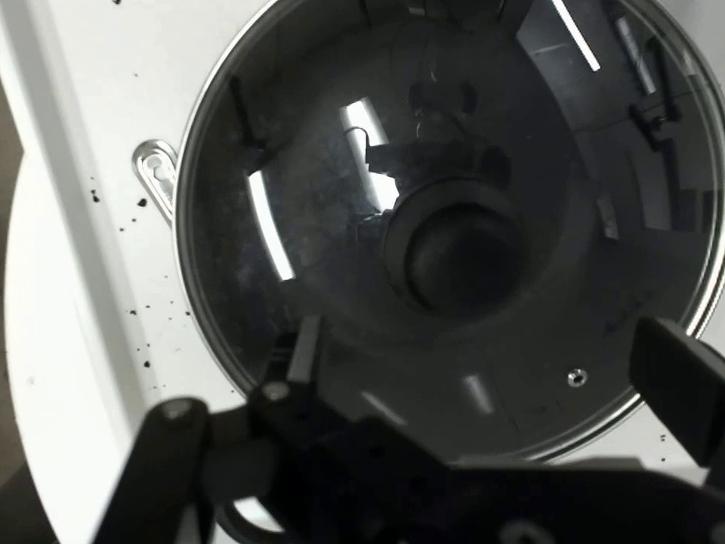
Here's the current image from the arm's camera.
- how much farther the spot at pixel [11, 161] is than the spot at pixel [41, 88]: 0.85 metres
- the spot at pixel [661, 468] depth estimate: 0.41 metres
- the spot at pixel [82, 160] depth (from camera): 0.37 metres
